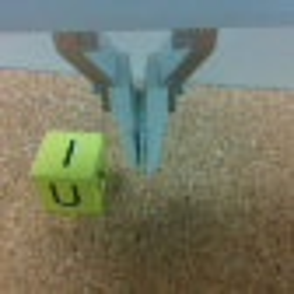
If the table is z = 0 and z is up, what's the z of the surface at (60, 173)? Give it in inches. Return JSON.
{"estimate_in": 1.4}
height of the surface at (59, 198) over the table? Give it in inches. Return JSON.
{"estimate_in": 0.6}
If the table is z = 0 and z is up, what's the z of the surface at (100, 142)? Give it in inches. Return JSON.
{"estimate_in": 1.3}
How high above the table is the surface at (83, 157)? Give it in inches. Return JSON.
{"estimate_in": 1.4}
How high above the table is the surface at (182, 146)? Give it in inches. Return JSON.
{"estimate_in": 0.0}
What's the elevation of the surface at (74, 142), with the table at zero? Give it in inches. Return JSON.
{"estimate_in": 1.3}
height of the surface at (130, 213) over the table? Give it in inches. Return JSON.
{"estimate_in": 0.0}
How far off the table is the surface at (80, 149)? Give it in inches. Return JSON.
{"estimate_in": 1.4}
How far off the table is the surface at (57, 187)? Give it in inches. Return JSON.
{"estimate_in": 1.0}
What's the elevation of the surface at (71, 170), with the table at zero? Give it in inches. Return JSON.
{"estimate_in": 1.4}
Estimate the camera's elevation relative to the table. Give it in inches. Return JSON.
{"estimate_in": 7.5}
